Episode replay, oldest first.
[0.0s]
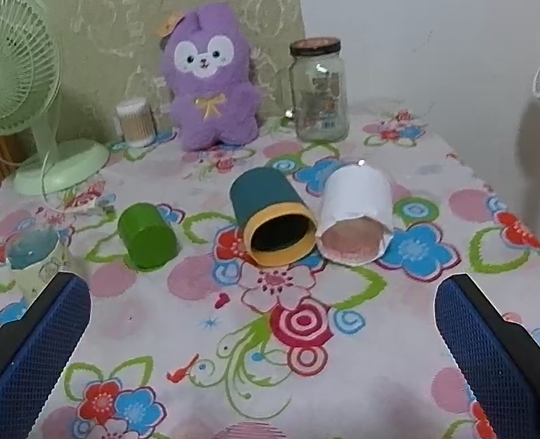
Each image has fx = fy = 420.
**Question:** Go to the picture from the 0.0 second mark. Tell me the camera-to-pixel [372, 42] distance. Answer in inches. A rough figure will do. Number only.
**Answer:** 25

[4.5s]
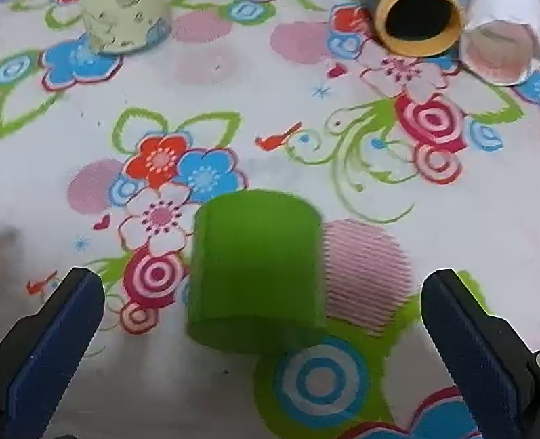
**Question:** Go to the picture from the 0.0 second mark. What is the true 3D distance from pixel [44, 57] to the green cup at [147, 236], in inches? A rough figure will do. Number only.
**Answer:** 11

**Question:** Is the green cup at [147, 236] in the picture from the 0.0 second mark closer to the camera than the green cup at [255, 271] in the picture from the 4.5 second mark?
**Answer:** no

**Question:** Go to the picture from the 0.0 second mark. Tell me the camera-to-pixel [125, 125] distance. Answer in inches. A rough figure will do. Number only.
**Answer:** 25

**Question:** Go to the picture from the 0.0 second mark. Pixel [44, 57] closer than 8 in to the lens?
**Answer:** no

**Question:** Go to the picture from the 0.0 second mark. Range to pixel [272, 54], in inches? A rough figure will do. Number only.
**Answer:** 25

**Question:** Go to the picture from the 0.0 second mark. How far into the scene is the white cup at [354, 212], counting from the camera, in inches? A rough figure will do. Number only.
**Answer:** 13

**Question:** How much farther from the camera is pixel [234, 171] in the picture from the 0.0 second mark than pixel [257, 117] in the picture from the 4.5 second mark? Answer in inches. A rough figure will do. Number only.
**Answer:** 12

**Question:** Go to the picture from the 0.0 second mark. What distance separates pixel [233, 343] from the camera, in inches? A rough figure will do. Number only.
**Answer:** 12

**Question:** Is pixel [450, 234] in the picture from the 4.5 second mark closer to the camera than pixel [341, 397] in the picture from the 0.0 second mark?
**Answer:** yes

